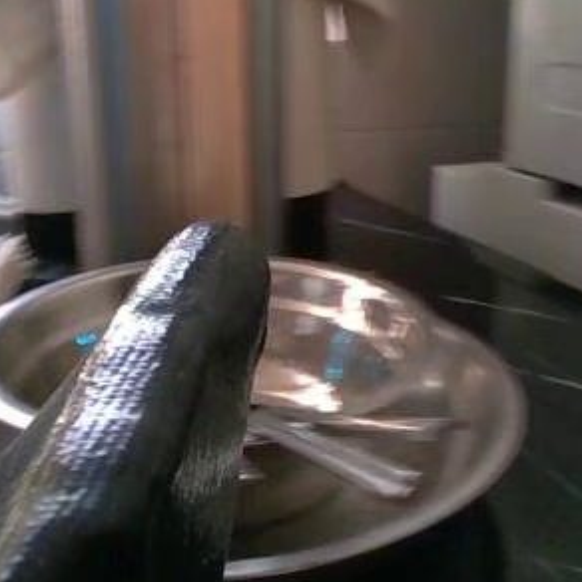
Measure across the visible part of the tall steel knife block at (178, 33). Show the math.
Actual size ~ 10.8 cm
Endpoints: (60, 43), (279, 26)
Size in pixels = sqrt((279 - 60)**2 + (43 - 26)**2) = 220 px
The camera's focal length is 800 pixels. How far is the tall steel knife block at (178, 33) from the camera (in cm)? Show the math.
Depth = focal length * actual size / size in pixels = 800 * 10.8 / 220 = 39.3 cm
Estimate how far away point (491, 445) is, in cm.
23.4
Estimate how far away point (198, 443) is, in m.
0.07
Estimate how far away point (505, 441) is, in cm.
23.2
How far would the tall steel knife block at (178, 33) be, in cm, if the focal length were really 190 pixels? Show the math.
Depth = focal length * actual size / size in pixels = 190 * 10.8 / 220 = 9.3 cm
